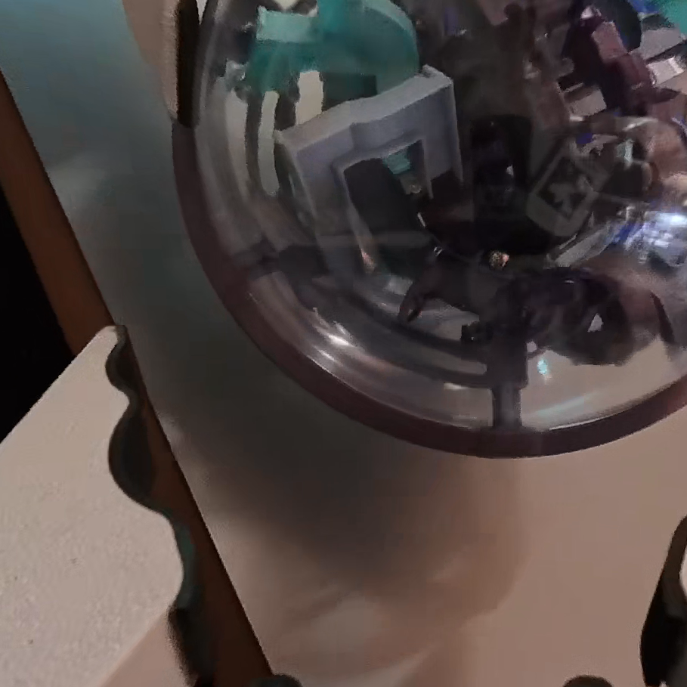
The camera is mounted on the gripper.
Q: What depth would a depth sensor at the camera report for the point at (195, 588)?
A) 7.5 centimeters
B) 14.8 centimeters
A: A) 7.5 centimeters
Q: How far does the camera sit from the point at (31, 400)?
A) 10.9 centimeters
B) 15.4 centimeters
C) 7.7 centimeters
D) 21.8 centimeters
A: D) 21.8 centimeters
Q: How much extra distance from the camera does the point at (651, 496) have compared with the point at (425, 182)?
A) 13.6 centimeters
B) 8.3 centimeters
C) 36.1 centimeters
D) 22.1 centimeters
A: A) 13.6 centimeters
